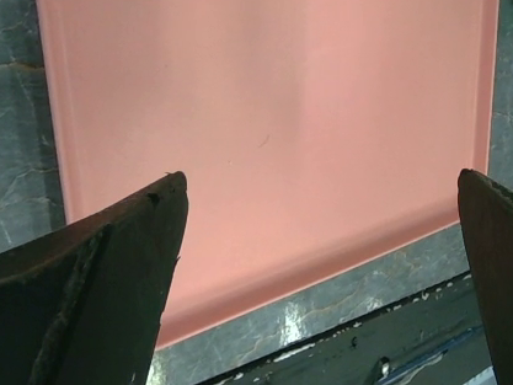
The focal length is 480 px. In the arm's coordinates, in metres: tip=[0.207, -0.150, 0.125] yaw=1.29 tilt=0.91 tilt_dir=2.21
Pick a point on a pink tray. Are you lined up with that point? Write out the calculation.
Pink tray: pixel (290, 52)
Where the gripper would land if it went straight down: (178, 127)
Gap right in the image ≈ 0.066 m
Gap up in the image ≈ 0.035 m
Image right, in the arm's axes = (cos(yaw), sin(yaw)) = (cos(1.29), sin(1.29)) = (0.277, 0.961)
Image up, in the arm's axes = (-sin(yaw), cos(yaw)) = (-0.961, 0.277)
Move = gap right * image right + gap up * image up = 0.066 * (0.277, 0.961) + 0.035 * (-0.961, 0.277) = (-0.015, 0.073) m
New position = tip + move = (0.207, -0.150) + (-0.015, 0.073) = (0.192, -0.077) m
Length of the move = sqrt((-0.015)^2 + 0.073^2) = 0.075 m
Lined up (within 0.02 m)? 0.075 >= 0.02, so no
